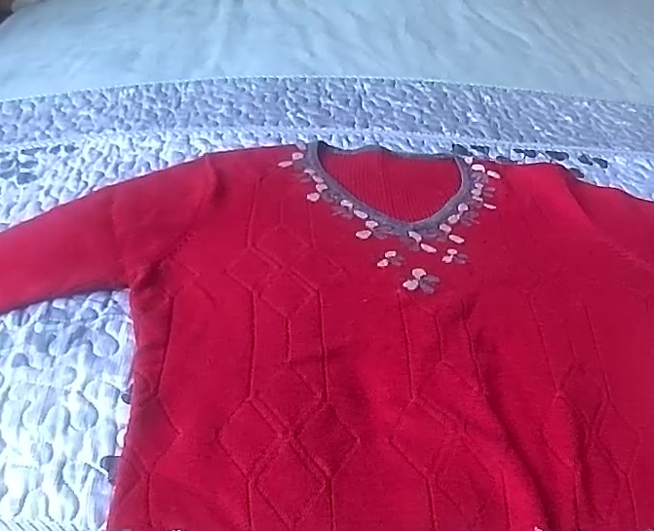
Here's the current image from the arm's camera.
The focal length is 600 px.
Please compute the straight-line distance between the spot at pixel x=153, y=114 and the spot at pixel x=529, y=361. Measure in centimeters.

The estimated distance from the spot at pixel x=529, y=361 to the spot at pixel x=153, y=114 is 52.0 cm.

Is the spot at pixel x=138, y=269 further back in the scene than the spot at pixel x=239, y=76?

no

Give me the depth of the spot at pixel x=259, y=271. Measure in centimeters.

The spot at pixel x=259, y=271 has a depth from the camera of 46.5 cm.

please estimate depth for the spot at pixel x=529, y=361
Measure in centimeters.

From the lens, the spot at pixel x=529, y=361 is about 40.0 cm away.

